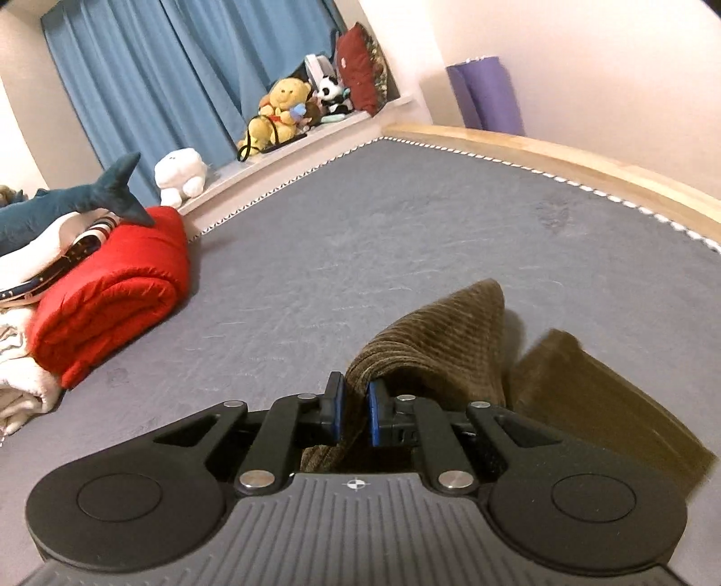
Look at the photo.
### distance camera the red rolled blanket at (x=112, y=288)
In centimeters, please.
66

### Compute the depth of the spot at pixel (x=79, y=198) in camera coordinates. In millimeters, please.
718

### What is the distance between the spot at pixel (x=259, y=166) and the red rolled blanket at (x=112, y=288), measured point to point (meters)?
0.76

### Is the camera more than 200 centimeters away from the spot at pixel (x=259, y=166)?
no

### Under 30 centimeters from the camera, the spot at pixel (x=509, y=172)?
no

